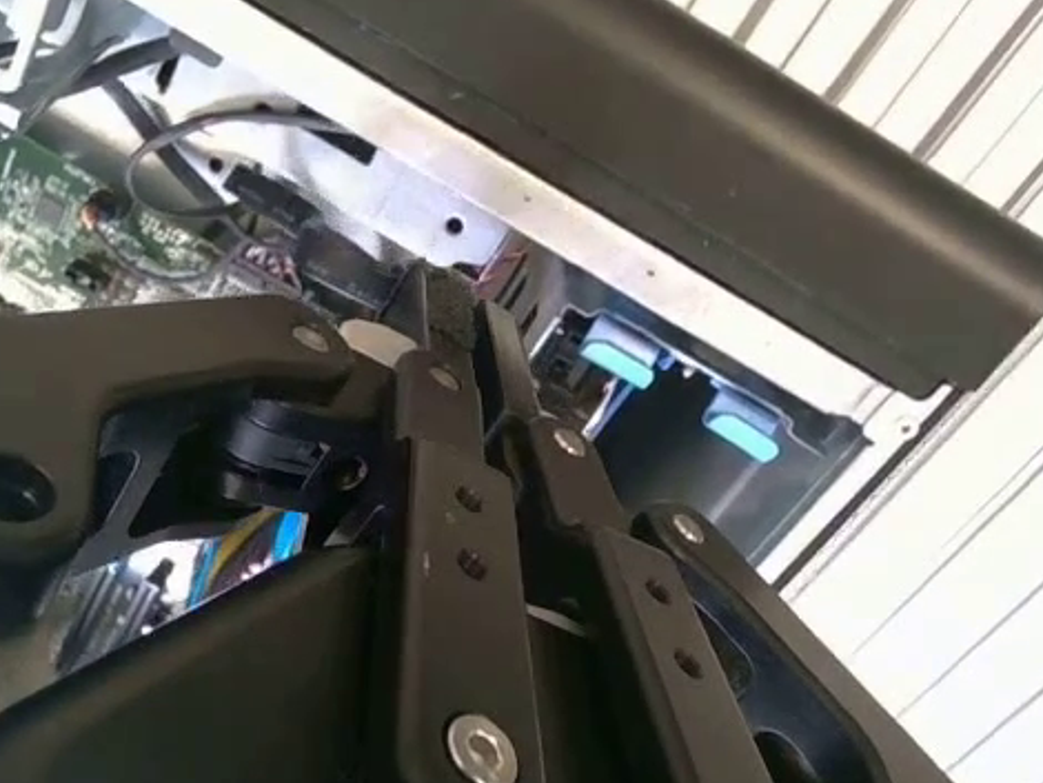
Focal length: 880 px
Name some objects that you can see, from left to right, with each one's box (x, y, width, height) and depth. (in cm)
black cable: [67, 38, 113, 57], 21.9 cm
black cable: [122, 109, 220, 111], 23.9 cm

